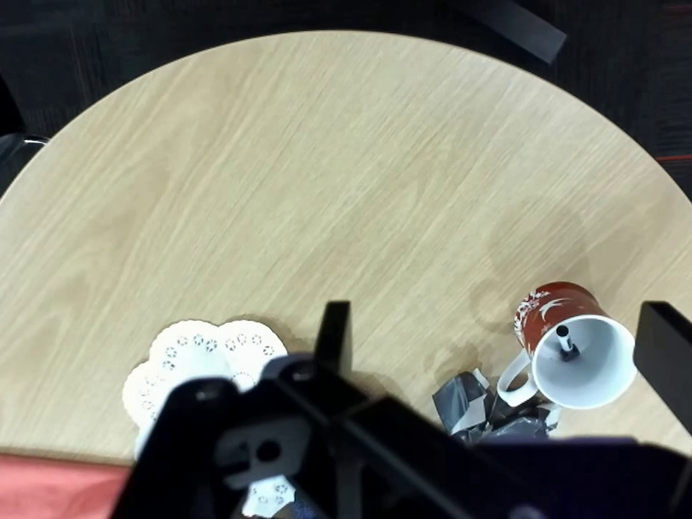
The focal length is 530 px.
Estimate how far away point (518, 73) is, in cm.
48.9
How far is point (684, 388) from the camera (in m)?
0.133
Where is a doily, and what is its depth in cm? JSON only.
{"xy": [197, 350], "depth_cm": 56.8}
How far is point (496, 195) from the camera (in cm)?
51.8
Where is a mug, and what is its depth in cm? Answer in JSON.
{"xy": [585, 380], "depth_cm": 50.5}
